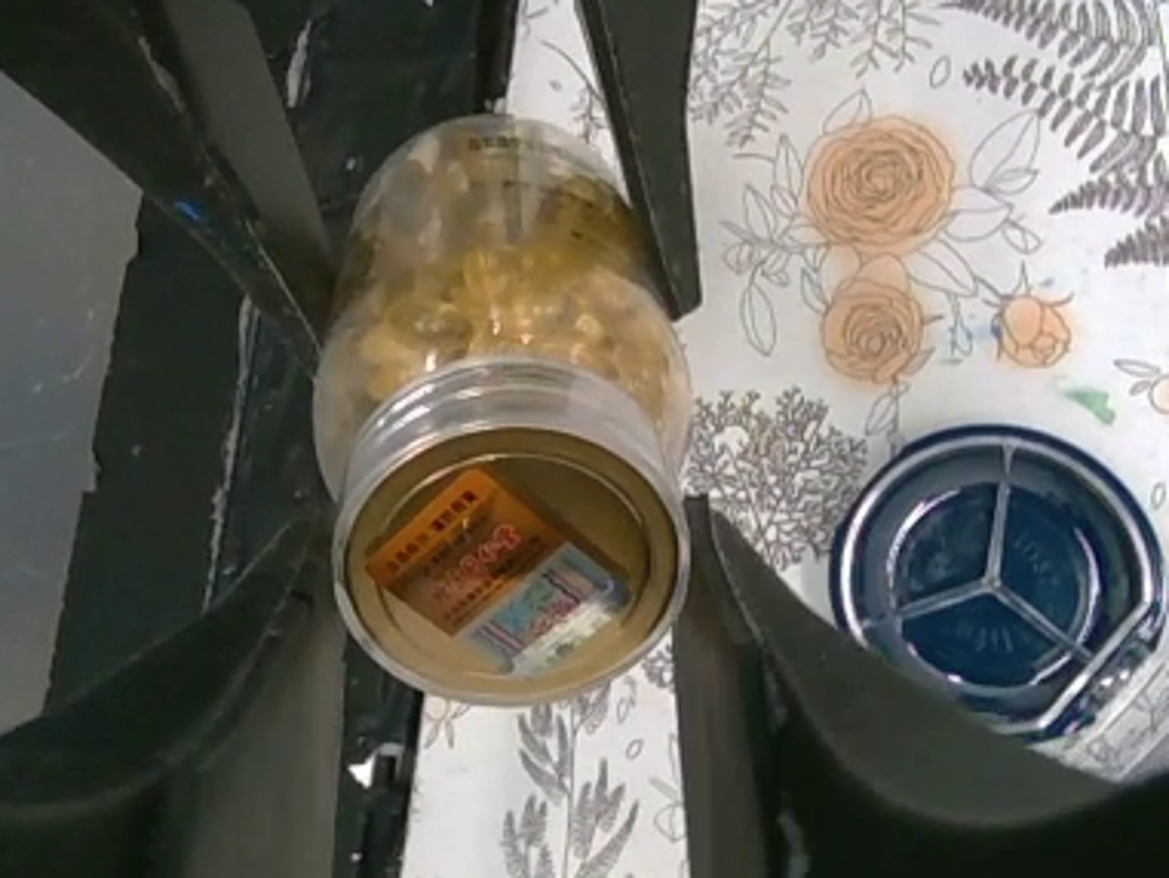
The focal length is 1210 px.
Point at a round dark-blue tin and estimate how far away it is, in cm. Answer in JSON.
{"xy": [998, 566], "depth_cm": 28.9}
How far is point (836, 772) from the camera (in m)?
0.071
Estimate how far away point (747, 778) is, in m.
0.085
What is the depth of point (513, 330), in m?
0.143
